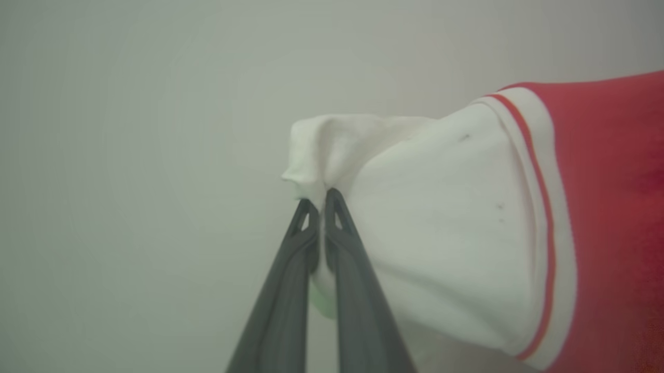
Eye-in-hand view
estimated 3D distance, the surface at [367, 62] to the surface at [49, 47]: 13.3 inches
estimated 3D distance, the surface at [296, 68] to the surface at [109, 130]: 8.3 inches
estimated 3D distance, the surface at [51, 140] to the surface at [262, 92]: 8.9 inches
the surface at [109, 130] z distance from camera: 10.3 inches
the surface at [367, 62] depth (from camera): 11.4 inches
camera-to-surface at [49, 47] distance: 9.7 inches
